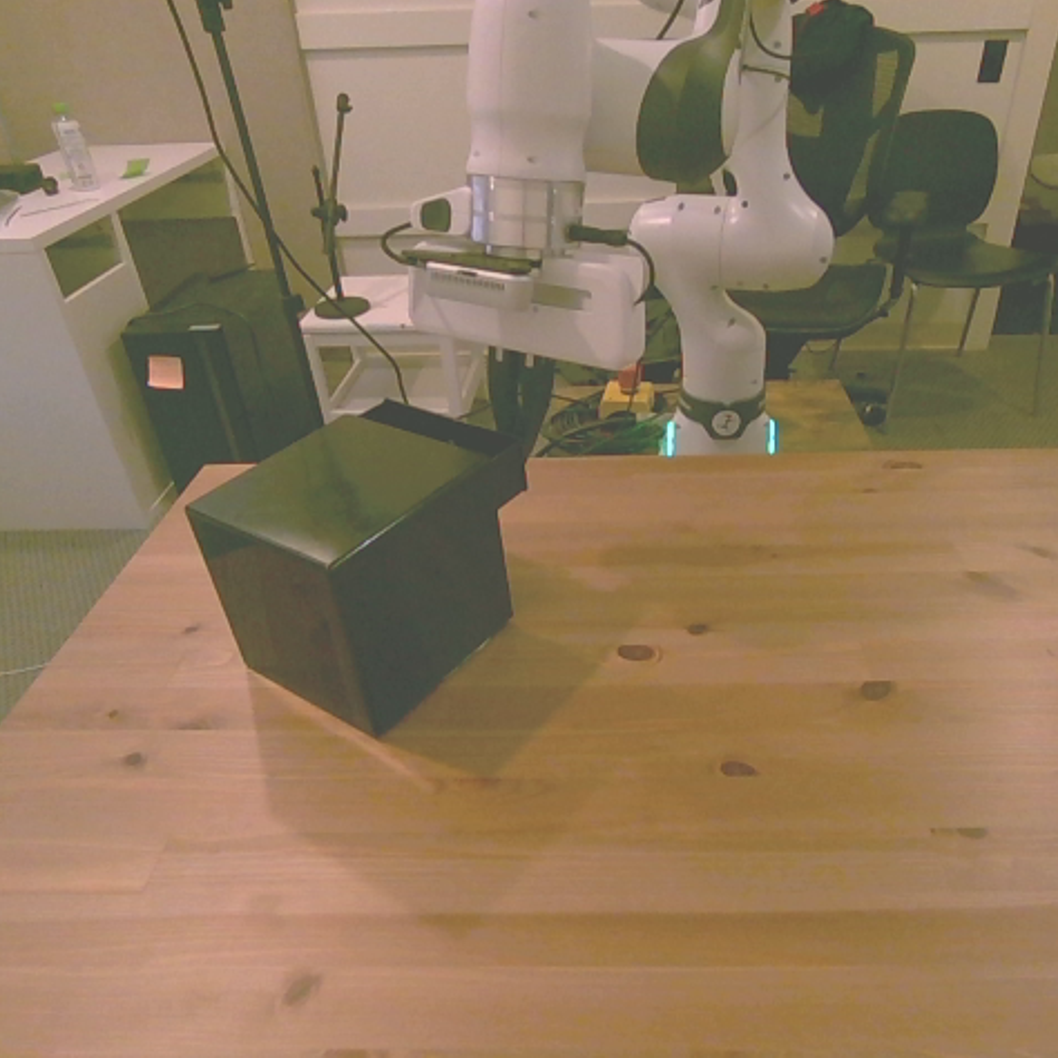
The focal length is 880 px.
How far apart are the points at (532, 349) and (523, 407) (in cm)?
5.0
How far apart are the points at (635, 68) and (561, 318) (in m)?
0.18
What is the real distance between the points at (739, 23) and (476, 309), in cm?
29.4
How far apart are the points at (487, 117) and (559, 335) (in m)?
0.15
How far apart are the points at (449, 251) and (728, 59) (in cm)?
24.3
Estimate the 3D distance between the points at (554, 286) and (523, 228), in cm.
4.8
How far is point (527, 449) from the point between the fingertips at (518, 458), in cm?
1.6
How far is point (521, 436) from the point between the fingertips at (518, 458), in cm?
2.8
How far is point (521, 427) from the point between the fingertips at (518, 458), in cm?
3.4
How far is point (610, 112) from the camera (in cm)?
63.4
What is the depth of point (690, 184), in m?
0.66
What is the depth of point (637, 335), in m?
0.63
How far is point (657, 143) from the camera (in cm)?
63.3
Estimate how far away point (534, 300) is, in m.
0.65
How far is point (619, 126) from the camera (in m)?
0.64
